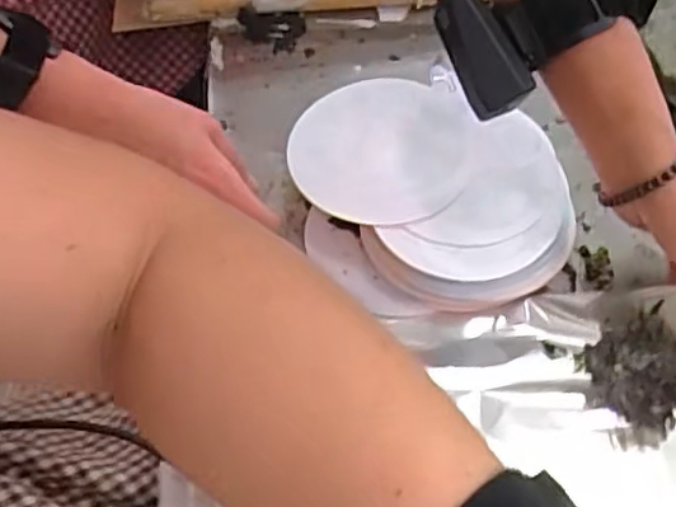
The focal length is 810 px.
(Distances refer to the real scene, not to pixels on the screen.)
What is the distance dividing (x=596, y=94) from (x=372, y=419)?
0.252 m

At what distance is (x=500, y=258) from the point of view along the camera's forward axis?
1.581 ft

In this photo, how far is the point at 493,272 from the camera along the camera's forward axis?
479 millimetres

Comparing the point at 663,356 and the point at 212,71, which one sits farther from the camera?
the point at 212,71

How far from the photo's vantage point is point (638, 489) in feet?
1.462

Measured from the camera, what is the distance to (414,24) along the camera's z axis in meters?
0.629

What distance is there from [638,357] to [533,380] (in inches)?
2.46

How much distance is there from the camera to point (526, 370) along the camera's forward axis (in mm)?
481

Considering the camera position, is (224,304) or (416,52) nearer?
(224,304)

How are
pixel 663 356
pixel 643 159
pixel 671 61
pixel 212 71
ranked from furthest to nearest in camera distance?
pixel 212 71, pixel 671 61, pixel 663 356, pixel 643 159

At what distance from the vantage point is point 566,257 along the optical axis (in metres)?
0.498

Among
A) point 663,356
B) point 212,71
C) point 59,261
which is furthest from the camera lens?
point 212,71

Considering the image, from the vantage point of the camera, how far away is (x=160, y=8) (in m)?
0.614

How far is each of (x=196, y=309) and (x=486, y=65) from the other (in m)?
0.248

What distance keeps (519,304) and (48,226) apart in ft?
1.076

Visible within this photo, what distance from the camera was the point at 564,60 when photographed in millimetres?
421

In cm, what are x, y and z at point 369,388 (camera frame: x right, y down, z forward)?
(0.9, 3.9, 24.0)

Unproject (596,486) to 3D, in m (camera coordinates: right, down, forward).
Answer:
(0.145, 0.130, 0.452)

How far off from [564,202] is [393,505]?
0.318 m

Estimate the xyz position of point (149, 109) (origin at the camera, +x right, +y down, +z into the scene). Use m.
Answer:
(-0.108, -0.083, 0.470)

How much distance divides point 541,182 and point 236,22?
10.88 inches

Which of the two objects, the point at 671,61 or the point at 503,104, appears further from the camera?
the point at 671,61

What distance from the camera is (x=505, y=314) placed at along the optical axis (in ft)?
1.630
